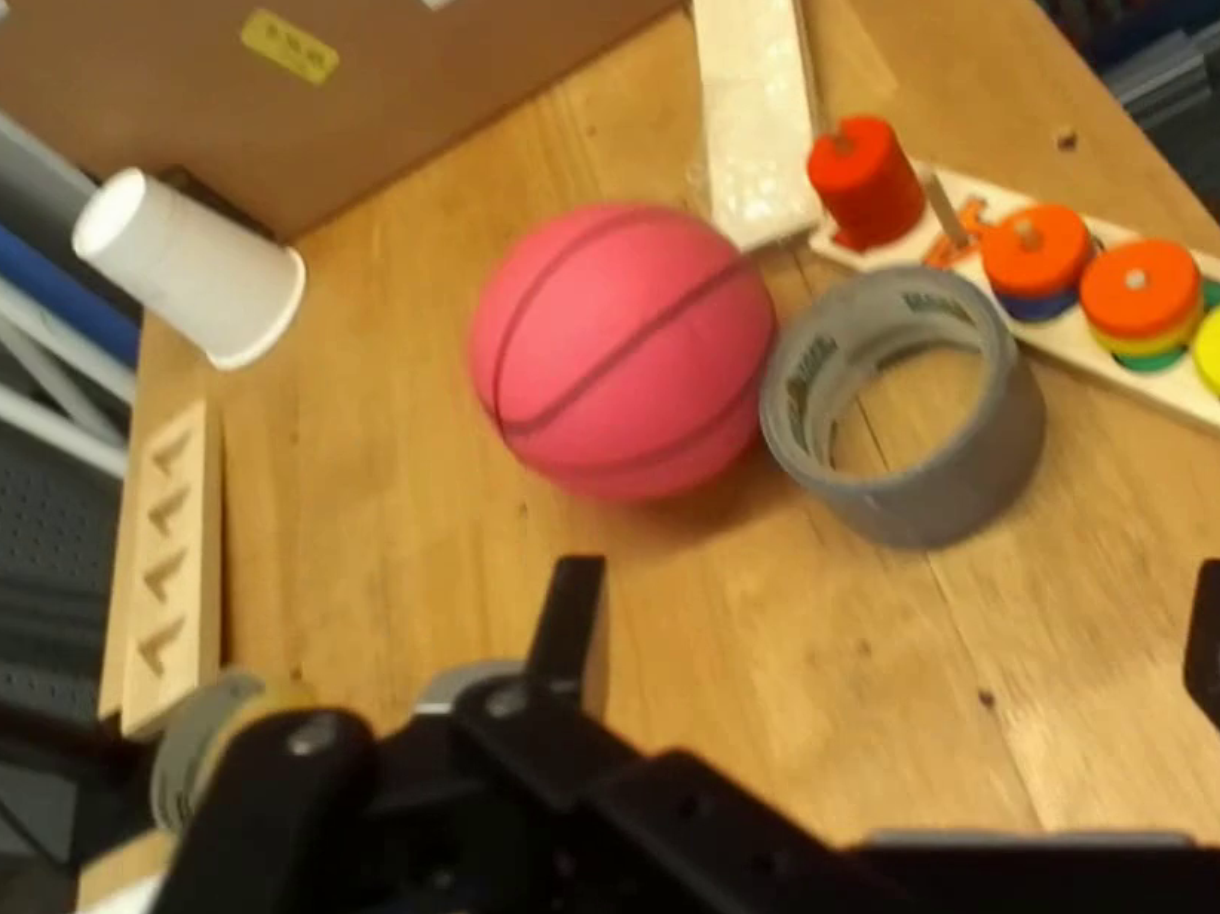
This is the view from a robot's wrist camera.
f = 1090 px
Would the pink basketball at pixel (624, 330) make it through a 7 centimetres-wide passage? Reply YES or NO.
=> NO
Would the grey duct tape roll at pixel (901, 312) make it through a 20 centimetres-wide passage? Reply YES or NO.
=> YES
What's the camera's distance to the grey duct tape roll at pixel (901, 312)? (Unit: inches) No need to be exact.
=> About 16 inches
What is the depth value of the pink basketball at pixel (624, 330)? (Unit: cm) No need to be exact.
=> About 37 centimetres
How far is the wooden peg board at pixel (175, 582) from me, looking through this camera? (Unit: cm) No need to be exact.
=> About 59 centimetres
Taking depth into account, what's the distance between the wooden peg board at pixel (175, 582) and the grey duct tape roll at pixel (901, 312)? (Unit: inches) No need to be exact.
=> About 17 inches
